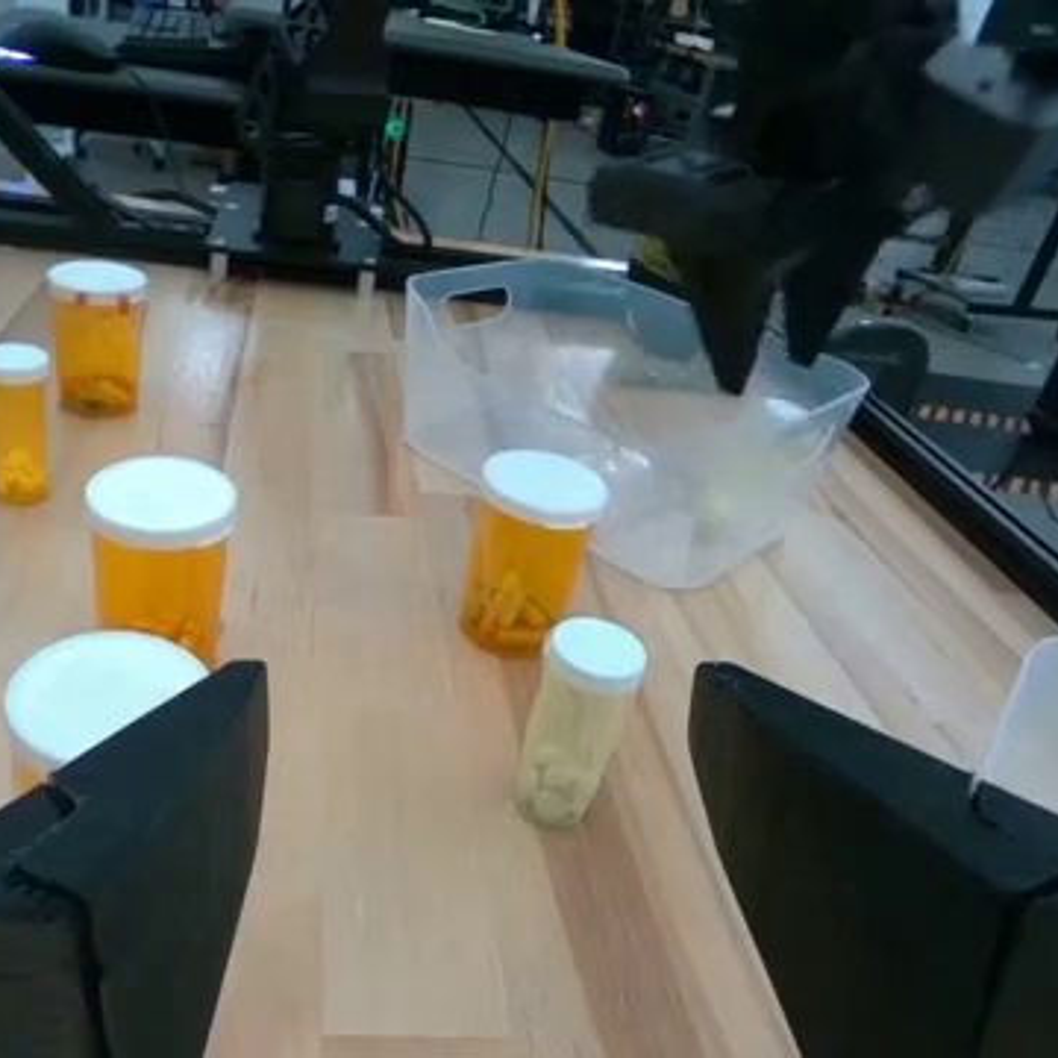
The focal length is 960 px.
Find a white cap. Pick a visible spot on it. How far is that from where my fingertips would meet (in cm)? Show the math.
Where the fingertips would meet: at (498, 697), depth: about 10.9 cm
White cap: at (163, 501), depth: about 29.5 cm
Forward = object depth - fingertip depth = 29.5 - 10.9 = 18.6 cm
Right of the fingertips: about -8.6 cm
Down from the fingertips: about -2.9 cm
Distance = sqrt(forward^2 + right^2 + down^2) = sqrt(18.6^2 + (-8.6)^2 + (-2.9)^2) = 20.7 cm
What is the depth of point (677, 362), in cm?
56.4
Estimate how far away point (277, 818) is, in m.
0.283
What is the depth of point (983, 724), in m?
0.364
